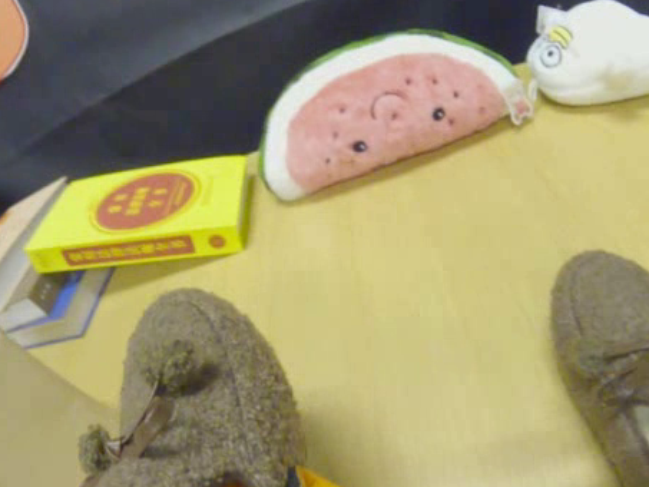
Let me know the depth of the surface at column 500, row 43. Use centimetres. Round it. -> 69 centimetres
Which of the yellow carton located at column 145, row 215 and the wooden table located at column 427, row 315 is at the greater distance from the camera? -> The yellow carton
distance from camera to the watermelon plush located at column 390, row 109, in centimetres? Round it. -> 45 centimetres
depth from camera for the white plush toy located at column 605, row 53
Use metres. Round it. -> 0.38 metres
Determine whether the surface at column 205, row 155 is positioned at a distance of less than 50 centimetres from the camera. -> No
